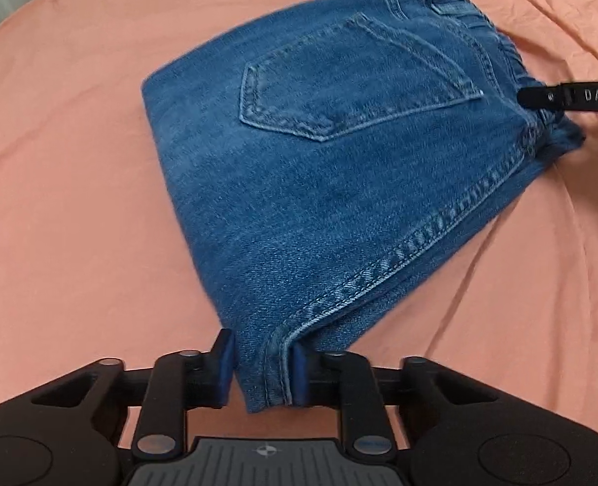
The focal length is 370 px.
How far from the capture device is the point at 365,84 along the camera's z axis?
224 mm

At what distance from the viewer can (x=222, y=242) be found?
0.185 meters

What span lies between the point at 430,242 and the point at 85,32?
0.505m

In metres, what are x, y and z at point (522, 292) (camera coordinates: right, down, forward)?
(0.133, 0.028, 0.187)

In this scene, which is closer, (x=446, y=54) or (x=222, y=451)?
(x=222, y=451)

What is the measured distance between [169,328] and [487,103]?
249 mm

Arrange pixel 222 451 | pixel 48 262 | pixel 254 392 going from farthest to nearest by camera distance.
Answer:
1. pixel 48 262
2. pixel 254 392
3. pixel 222 451

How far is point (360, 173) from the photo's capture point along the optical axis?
19.5 centimetres

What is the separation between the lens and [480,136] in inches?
8.18

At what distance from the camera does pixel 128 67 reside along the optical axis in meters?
0.322

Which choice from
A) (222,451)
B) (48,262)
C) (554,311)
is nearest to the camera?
(222,451)

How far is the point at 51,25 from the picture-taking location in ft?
1.434

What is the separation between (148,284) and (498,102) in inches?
10.34

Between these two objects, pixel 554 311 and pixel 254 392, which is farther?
pixel 554 311

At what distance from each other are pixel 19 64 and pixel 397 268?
569 millimetres

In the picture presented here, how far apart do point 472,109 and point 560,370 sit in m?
0.171

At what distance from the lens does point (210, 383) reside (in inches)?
3.66

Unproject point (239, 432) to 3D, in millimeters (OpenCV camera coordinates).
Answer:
(-27, 92, 161)

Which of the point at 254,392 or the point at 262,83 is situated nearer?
the point at 254,392

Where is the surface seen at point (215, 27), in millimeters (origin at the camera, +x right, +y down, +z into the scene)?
(-85, -235, 343)

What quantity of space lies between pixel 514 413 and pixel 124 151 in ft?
0.956

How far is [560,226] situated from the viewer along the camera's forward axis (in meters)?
0.204

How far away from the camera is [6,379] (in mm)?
176
